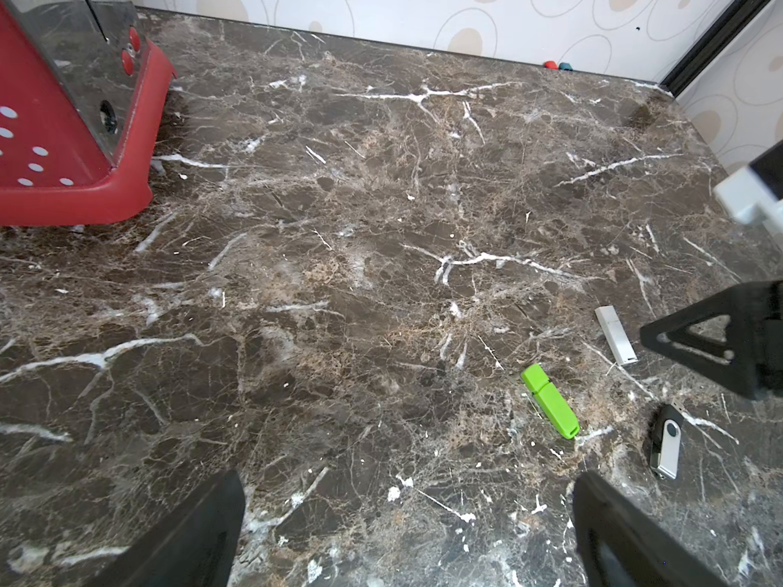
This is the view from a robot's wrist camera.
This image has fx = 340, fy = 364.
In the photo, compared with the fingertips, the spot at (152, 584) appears lower.
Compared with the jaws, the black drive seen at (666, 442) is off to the right.
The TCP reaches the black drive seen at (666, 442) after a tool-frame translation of 22.8 centimetres to the right, 14.7 centimetres down and 14.5 centimetres forward.
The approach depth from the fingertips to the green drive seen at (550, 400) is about 15.4 centimetres.
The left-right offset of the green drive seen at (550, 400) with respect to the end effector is 12.3 centimetres to the right.
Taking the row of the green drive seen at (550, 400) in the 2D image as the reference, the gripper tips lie below it.
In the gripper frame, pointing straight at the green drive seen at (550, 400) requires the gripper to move down.
